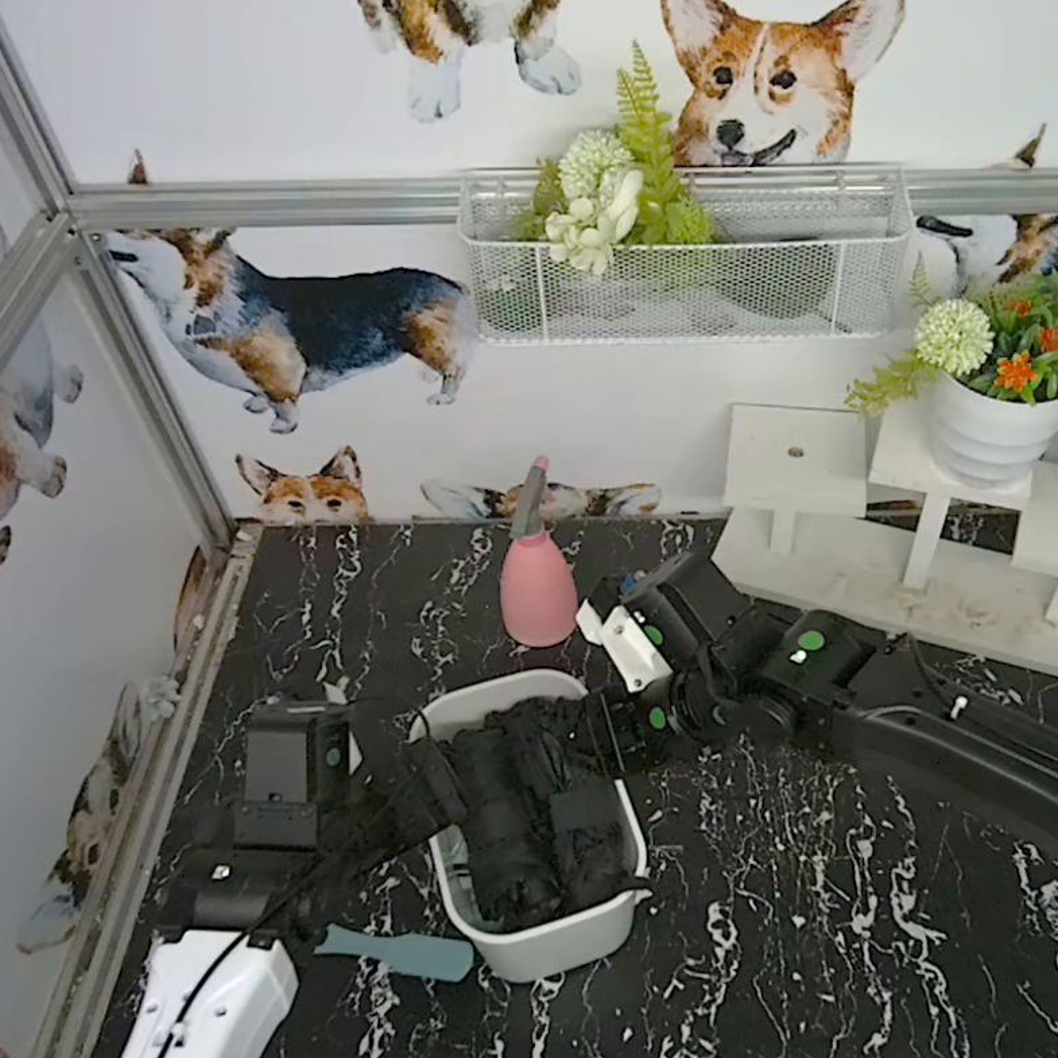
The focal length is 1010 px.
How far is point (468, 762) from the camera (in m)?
0.835
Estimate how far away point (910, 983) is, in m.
0.879
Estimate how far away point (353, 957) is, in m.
0.893
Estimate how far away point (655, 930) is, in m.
0.916
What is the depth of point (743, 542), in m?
1.202
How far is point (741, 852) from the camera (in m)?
0.965
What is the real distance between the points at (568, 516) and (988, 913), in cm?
67.6
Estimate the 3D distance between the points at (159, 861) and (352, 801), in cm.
39.2
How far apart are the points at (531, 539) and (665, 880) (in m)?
0.362
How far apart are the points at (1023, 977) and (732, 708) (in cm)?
46.8
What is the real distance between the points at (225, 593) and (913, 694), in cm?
92.5
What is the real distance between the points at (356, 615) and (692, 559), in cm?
63.0
